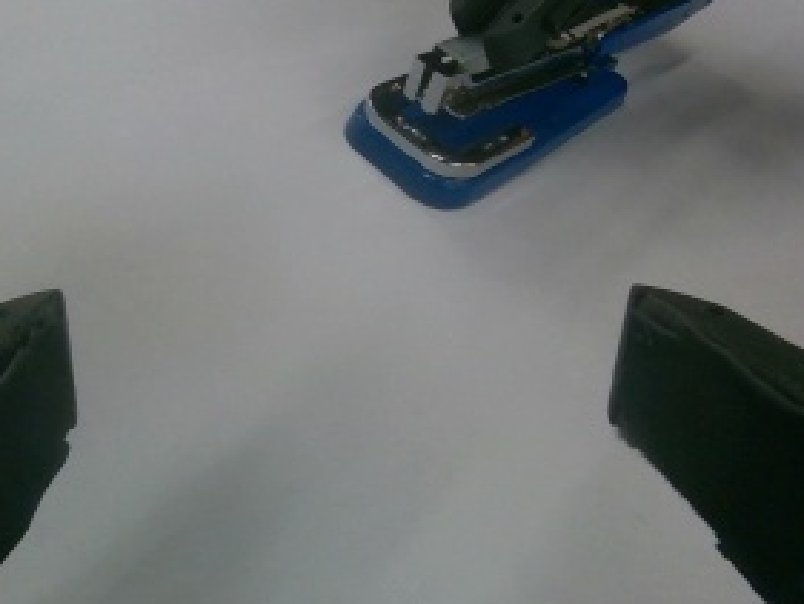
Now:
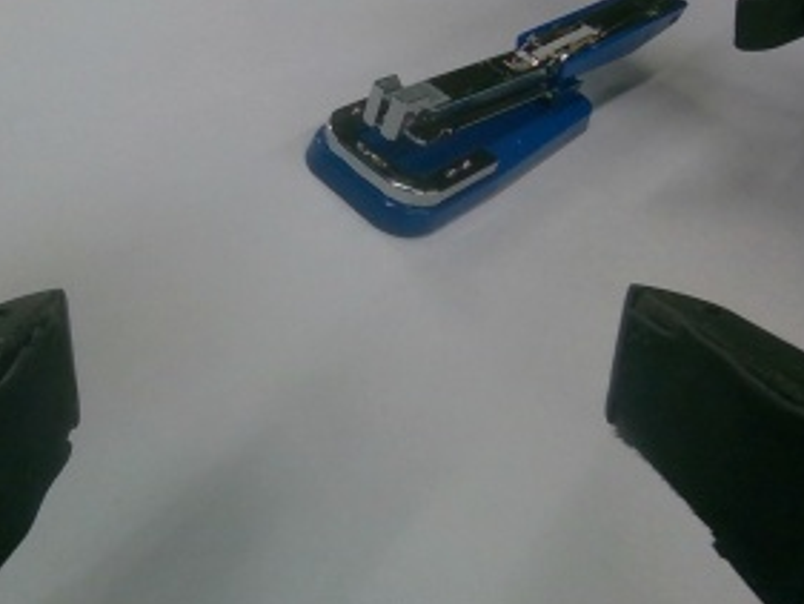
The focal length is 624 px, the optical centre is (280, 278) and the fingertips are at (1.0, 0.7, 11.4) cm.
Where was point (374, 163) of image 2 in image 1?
[414, 137]
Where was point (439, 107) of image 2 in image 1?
[479, 81]
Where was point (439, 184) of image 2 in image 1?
[476, 158]
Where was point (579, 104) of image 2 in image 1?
[615, 82]
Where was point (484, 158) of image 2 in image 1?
[522, 133]
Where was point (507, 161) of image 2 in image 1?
[544, 137]
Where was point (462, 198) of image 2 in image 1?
[499, 172]
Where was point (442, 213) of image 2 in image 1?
[479, 186]
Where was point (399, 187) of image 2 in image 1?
[436, 159]
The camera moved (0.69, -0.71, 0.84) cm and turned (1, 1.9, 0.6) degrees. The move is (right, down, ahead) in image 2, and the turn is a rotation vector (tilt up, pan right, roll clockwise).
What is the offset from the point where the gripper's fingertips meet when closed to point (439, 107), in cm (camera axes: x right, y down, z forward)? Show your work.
Same point in image 1: (479, 81)
Lens distortion: small
With the camera's turn undone = (479, 81) rotated by (-1, -1.9, -0.6) degrees = (453, 93)
Parallax in x = 453 - 439 = 14 px
Pixels from centre = 453 - 280 = 173 px
Depth = (focal length · move right - pixels from centre · move ahead) / parallax = (624 · 0.69 - 173 · 0.84) / 14 = (430.56 - 145.32) / 14 = 285.24 / 14 = 20.4 cm
Right of the camera = (x - centre x) · depth / focal length = (439 - 280) · 20.4 / 624 = 5.2 cm
Down from the camera = (y - centre y) · depth / focal length = (107 - 278) · 20.4 / 624 = -5.6 cm
From the fingertips = (right, down, depth) - fingertips = (5.2, -5.6, 20.4) - (1.0, 0.7, 11.4) = (4.2, -6.3, 9.0) cm
Is that point where the fingertips would close? no
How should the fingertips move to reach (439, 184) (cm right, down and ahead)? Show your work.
Same point in image 1: (476, 158)
Lens distortion: small
With the camera's turn undone = (476, 158) rotated by (-1, -1.9, -0.6) degrees = (452, 168)
Parallax in y = 168 - 184 = -16 px
Pixels from centre = 168 - 278 = -110 px
Depth = (focal length · move down - pixels from centre · move ahead) / parallax = (624 · (-0.71) - (-110) · 0.84) / (-16) = (-443.04 - (-92.4)) / (-16) = -350.64 / (-16) = 21.9 cm
Right of the camera = (x - centre x) · depth / focal length = (439 - 280) · 21.9 / 624 = 5.6 cm
Down from the camera = (y - centre y) · depth / focal length = (184 - 278) · 21.9 / 624 = -3.3 cm
From the fingertips = (right, down, depth) - fingertips = (5.6, -3.3, 21.9) - (1.0, 0.7, 11.4) = (4.6, -4.0, 10.5) cm
Is that point where the fingertips would close? no
